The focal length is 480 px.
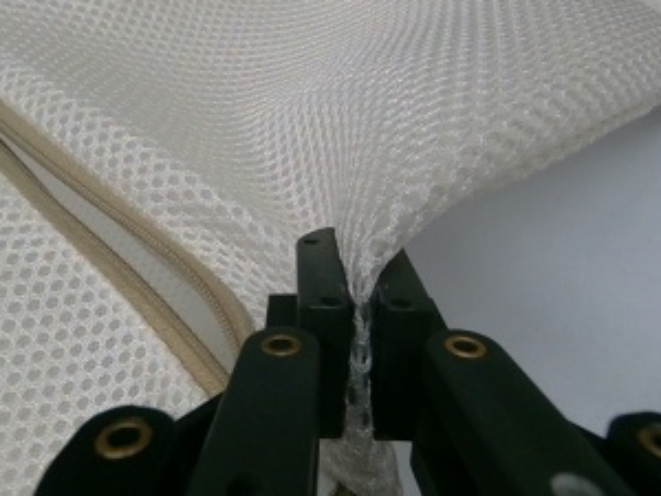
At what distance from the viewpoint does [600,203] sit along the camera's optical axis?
0.20 metres

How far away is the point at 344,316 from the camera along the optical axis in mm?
78

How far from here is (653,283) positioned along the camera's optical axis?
0.18 meters

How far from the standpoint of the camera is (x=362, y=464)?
92mm

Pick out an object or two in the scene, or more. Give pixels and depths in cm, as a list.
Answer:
- zipper (89, 188): 15.1 cm

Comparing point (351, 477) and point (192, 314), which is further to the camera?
point (192, 314)

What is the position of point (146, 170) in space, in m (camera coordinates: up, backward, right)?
(0.024, -0.145, -0.057)

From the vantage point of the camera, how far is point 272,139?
0.600 ft

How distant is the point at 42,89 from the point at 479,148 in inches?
6.08

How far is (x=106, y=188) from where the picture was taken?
14.8 centimetres

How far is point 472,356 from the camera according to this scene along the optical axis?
0.228 feet

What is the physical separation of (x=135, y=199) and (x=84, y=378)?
0.177ft

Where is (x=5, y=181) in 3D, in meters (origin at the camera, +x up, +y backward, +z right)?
(0.023, -0.159, -0.113)

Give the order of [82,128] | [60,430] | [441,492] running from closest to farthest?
[441,492], [60,430], [82,128]

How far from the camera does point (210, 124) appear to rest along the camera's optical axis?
19.1 cm

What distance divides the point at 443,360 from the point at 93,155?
13.5 cm
